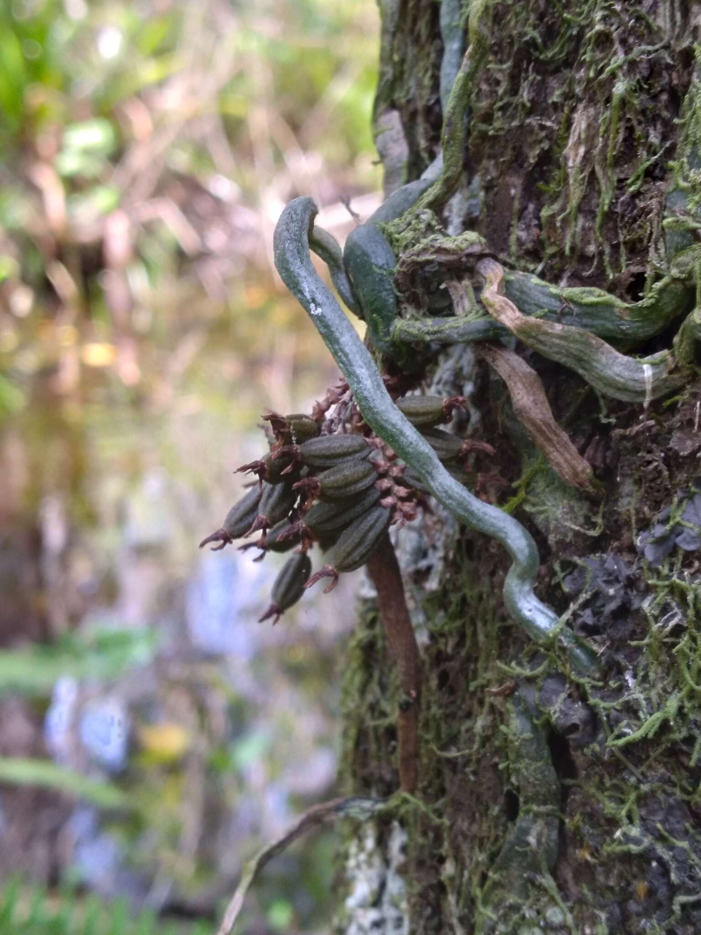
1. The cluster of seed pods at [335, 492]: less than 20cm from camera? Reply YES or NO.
YES
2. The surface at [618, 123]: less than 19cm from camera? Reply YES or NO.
YES
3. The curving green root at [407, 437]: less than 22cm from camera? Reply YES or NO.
YES
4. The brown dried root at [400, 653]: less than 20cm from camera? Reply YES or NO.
YES
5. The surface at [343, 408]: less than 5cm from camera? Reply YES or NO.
NO
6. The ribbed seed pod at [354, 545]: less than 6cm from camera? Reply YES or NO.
NO
